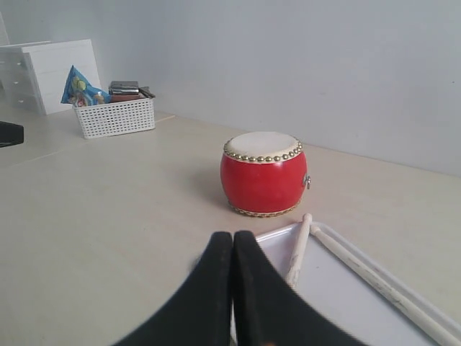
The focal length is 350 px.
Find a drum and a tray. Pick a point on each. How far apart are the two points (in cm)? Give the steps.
Drum: pixel (264, 178), depth: about 51.5 cm
Tray: pixel (328, 285), depth: about 40.7 cm
Gap across the image: about 13.1 cm
Depth gap = 51.5 - 40.7 = 10.8 cm
Distance = sqrt(gap across the image^2 + depth gap^2) = sqrt(13.1^2 + 10.8^2) = 17.0 cm
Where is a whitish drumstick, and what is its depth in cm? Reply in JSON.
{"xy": [399, 300], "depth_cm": 37.3}
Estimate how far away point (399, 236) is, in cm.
48.7
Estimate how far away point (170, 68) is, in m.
1.104
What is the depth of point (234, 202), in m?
0.563
